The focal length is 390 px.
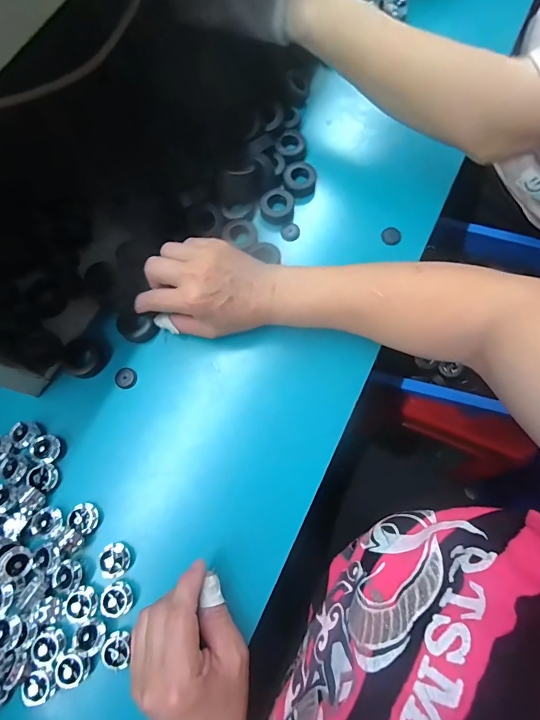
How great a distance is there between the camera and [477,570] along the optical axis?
0.205 metres

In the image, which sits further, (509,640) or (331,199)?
(331,199)

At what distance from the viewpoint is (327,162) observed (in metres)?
0.562

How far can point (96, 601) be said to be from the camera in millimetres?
324

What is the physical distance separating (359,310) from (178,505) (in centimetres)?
24.5

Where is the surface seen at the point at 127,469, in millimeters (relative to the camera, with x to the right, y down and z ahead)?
(-133, 102, 362)

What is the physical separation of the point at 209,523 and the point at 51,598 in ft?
0.450

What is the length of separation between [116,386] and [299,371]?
0.594ft

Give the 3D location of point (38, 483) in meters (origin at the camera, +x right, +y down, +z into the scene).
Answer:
(-0.205, 0.109, 0.343)

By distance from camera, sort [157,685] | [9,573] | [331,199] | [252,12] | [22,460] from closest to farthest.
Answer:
[157,685] → [9,573] → [22,460] → [252,12] → [331,199]

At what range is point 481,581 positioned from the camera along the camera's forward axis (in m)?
0.199

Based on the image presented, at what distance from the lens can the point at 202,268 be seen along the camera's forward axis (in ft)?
1.102

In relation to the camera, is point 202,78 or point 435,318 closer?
point 435,318

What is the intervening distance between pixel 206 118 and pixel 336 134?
208 mm

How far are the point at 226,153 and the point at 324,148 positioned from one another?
0.658ft

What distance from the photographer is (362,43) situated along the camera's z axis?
14.72 inches

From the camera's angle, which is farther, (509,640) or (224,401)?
(224,401)

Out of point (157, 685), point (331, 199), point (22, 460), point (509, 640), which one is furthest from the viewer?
point (331, 199)

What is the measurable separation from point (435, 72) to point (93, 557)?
53.1 centimetres

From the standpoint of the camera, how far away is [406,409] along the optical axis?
0.655 m

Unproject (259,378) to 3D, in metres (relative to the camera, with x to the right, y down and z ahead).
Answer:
(-0.011, 0.020, 0.400)

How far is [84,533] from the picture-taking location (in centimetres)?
33.4

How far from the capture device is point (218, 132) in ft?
1.365
